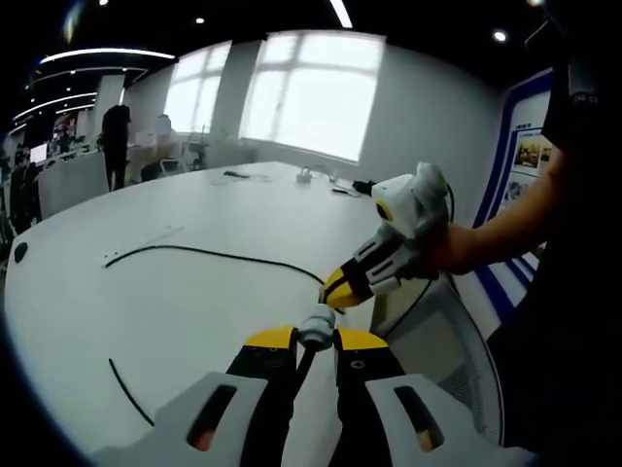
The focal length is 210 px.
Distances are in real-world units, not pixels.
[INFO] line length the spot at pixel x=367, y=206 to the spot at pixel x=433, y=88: 187 centimetres
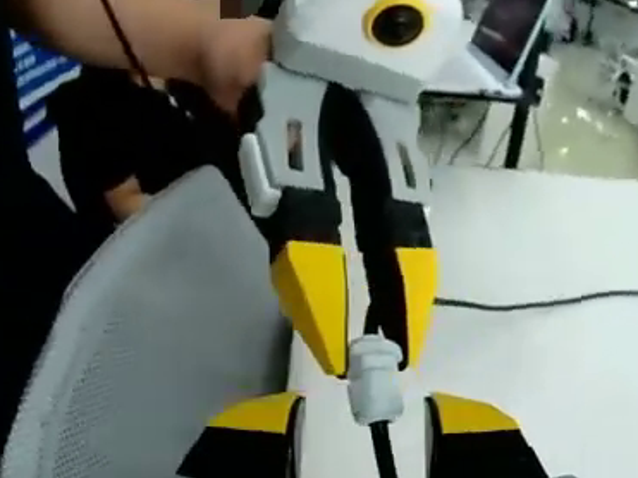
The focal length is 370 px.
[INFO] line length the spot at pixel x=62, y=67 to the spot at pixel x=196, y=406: 157 centimetres
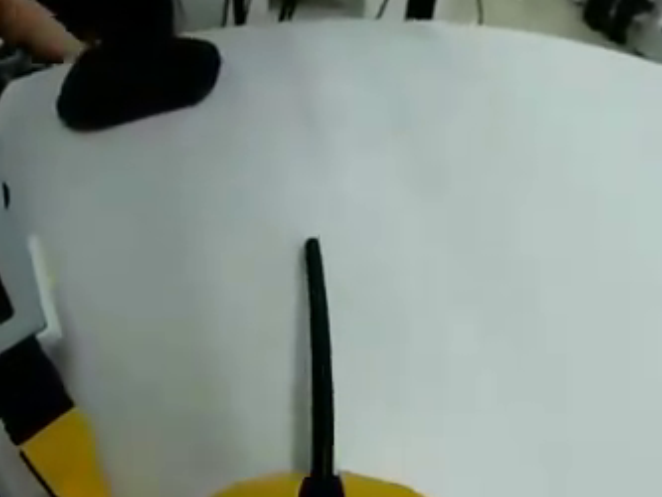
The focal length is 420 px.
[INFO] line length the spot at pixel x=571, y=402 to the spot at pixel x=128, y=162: 23 centimetres
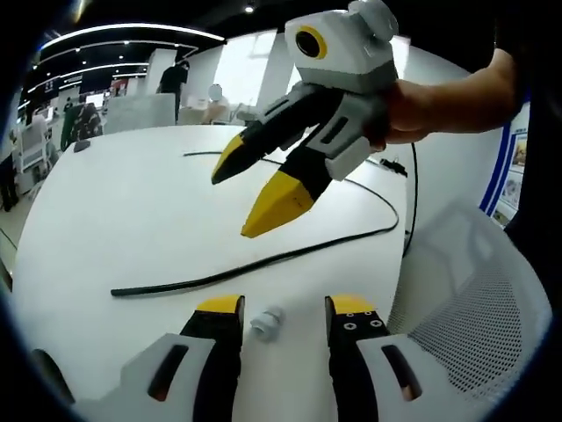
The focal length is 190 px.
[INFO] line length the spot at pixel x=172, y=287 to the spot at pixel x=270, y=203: 13 centimetres
